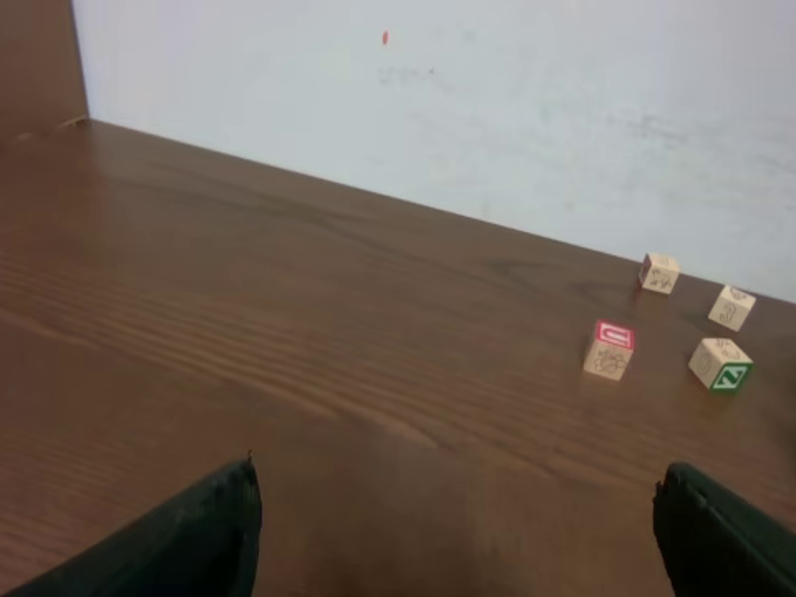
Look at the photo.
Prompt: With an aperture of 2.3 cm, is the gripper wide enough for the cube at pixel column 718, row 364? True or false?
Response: false

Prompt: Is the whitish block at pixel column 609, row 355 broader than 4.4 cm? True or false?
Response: false

